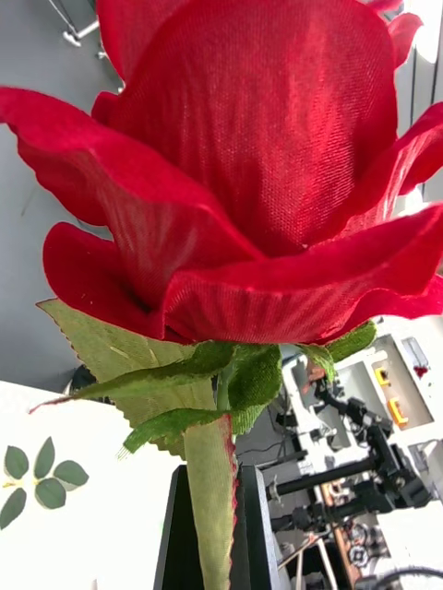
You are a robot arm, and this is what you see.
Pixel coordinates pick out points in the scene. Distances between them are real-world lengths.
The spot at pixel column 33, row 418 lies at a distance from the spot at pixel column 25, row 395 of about thirty-five millimetres.
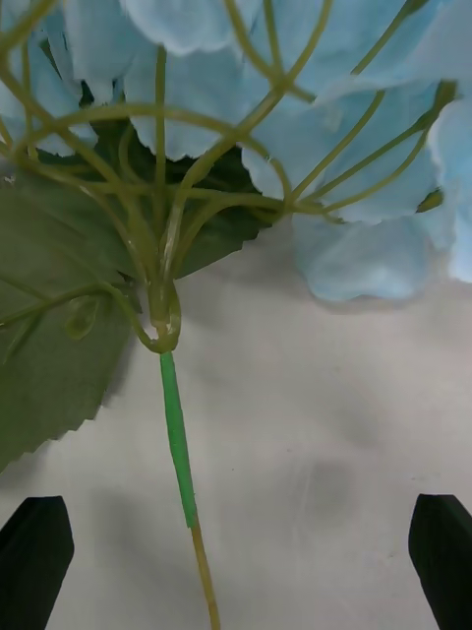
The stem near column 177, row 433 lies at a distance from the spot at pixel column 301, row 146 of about sixty-eight millimetres.
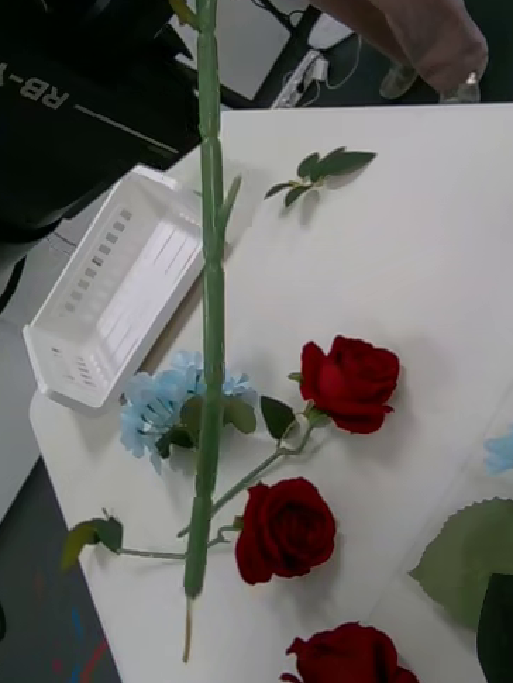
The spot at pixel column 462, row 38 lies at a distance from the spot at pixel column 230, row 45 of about one thousand three hundred thirty-two millimetres.
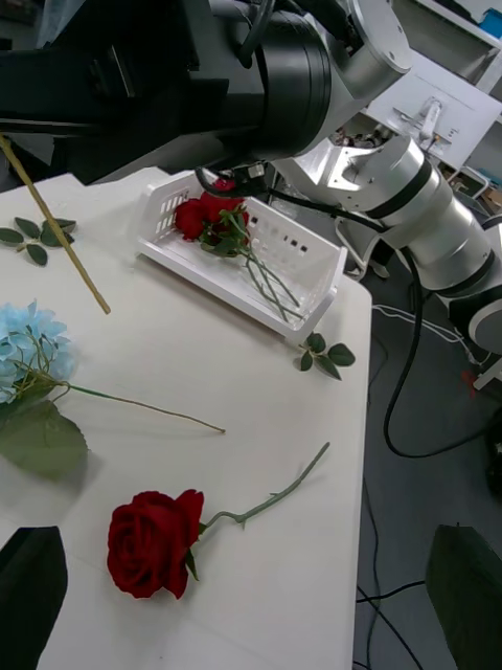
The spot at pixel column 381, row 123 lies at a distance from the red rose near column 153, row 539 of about three thousand eight millimetres.
